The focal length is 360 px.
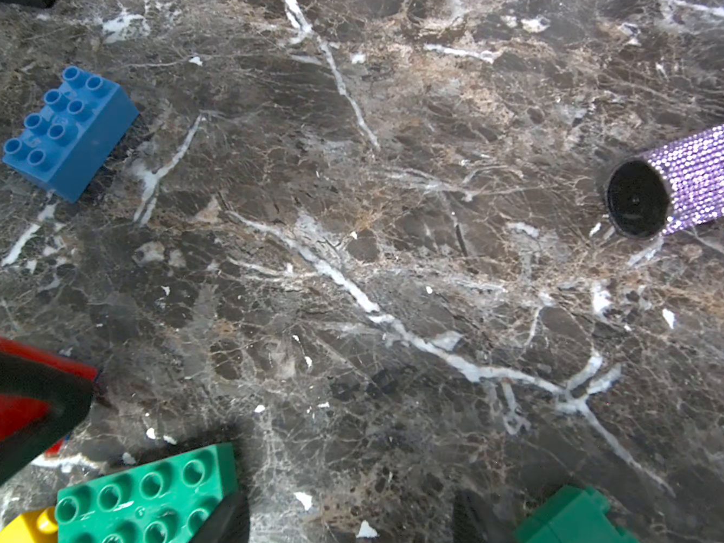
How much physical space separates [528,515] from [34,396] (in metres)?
0.186

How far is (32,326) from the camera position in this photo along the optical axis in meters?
0.173

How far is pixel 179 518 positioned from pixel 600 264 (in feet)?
0.706

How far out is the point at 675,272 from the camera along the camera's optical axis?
0.184 metres

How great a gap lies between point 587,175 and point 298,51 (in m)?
0.181

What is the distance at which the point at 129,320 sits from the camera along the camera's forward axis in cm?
17.5

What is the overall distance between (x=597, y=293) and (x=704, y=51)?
164 mm

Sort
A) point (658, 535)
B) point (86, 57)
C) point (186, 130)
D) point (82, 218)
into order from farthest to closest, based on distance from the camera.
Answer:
point (86, 57) > point (186, 130) > point (82, 218) > point (658, 535)

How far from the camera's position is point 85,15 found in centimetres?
24.9

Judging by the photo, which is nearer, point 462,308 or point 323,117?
point 462,308

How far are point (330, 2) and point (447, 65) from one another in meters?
0.088

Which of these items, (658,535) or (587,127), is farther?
(587,127)

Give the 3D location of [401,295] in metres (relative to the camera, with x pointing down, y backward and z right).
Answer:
(0.012, -0.180, 0.019)

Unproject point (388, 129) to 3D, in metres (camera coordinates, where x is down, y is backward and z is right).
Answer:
(-0.074, -0.214, 0.014)

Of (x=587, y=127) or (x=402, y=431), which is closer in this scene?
(x=402, y=431)

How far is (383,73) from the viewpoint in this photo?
22.9 cm

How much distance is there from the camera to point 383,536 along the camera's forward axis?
14.3 cm

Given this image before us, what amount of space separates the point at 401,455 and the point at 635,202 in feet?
0.505

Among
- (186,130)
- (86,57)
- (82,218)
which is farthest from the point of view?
(86,57)

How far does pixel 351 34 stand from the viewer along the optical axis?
0.788 feet

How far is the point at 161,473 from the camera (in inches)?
5.23

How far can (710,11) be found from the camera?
24.3cm

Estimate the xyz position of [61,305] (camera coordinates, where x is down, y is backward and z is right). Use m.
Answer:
(0.017, -0.177, -0.154)
